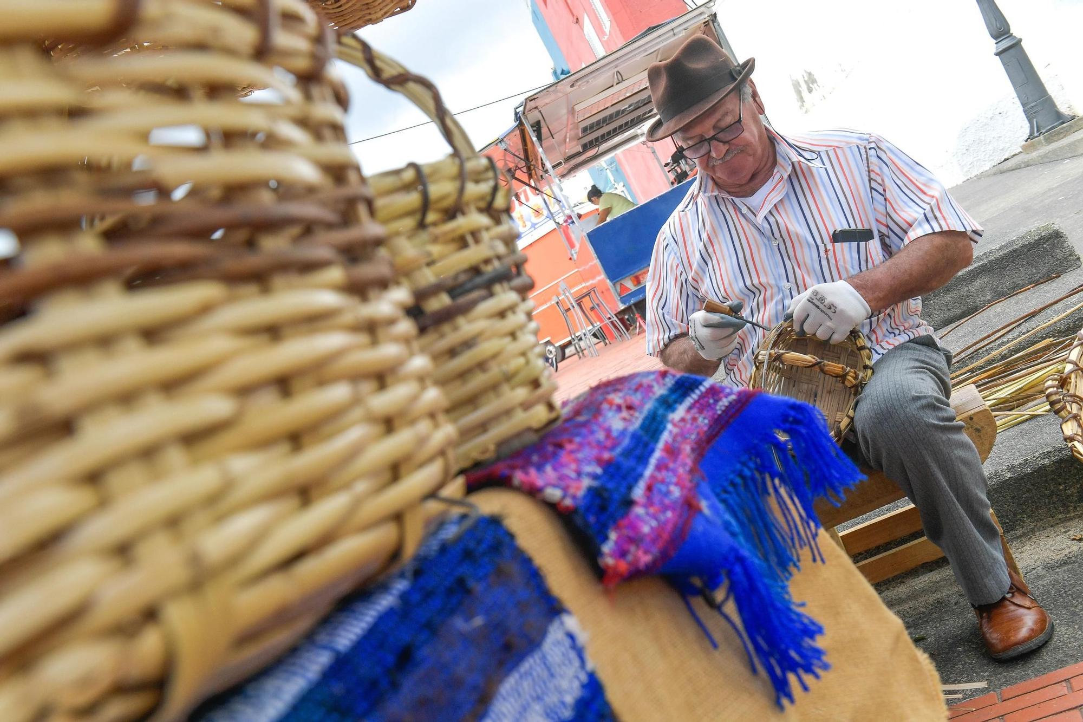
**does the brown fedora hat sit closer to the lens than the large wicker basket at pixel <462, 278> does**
nope

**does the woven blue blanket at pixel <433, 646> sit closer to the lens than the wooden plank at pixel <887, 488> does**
yep

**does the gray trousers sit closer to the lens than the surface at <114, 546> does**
nope

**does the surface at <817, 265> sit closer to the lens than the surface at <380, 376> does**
nope

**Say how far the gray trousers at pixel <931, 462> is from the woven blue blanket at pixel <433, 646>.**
roughly 1.31 metres

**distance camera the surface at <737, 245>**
roughly 2.44 metres

